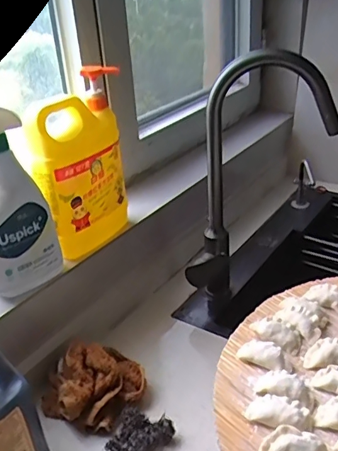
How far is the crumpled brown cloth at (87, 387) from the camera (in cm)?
65.7
